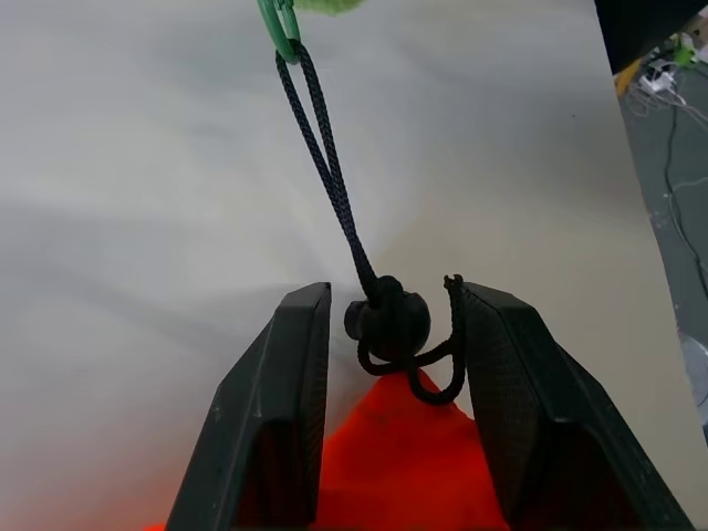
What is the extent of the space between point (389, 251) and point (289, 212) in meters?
0.031

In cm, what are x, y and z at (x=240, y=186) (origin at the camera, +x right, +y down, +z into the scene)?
(-3.2, -2.4, 12.7)

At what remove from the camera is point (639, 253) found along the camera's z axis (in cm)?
16.5

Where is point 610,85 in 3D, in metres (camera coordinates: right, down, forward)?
(0.138, -0.098, 0.232)

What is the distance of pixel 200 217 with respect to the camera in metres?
0.118

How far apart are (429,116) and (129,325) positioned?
12.9 cm

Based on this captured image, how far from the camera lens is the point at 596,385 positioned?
2.56 inches

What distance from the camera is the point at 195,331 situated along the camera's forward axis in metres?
0.103

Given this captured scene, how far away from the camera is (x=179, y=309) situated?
0.105 m

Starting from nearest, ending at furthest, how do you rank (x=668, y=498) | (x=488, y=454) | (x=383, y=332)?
(x=668, y=498) → (x=488, y=454) → (x=383, y=332)

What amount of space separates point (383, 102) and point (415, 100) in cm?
1.6

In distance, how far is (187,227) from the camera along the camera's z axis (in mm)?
115

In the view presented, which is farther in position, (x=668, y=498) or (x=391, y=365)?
(x=391, y=365)

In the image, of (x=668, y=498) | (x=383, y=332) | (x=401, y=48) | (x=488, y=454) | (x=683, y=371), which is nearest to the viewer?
(x=668, y=498)

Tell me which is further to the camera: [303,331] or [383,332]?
[383,332]

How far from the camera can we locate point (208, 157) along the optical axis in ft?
0.424

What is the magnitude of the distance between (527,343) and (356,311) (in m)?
0.045

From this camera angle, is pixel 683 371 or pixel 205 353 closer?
pixel 205 353

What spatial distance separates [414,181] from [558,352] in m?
0.090

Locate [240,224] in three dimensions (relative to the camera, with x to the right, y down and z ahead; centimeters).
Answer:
(-3.1, -1.2, 12.0)

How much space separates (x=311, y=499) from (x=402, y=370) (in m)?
0.042

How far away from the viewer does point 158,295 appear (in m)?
0.106

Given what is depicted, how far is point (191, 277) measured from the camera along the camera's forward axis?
0.360 feet
